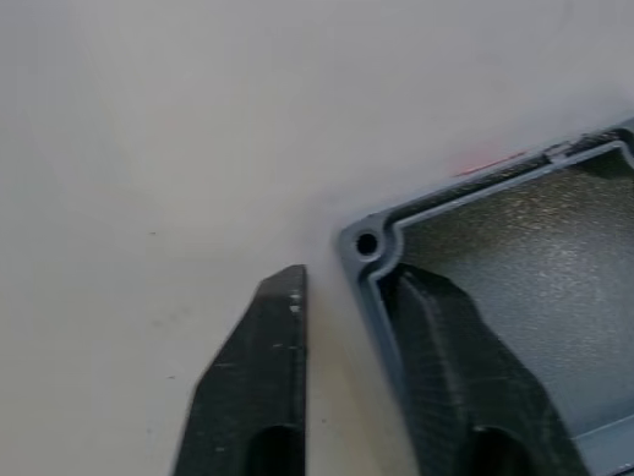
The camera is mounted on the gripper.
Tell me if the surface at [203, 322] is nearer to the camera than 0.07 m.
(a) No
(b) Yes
a
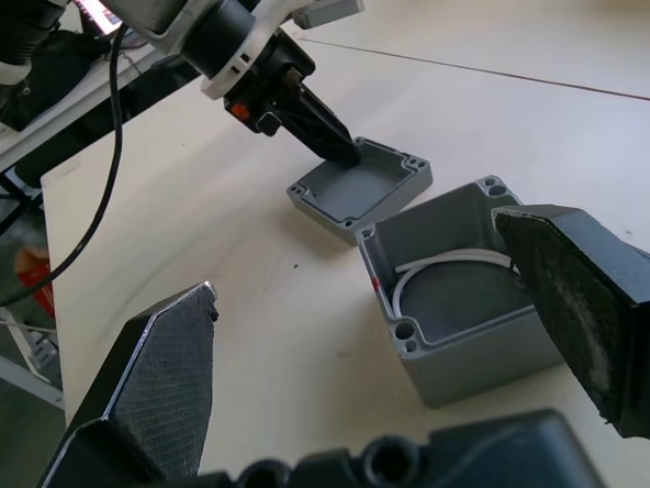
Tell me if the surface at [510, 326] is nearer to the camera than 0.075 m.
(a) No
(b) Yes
a
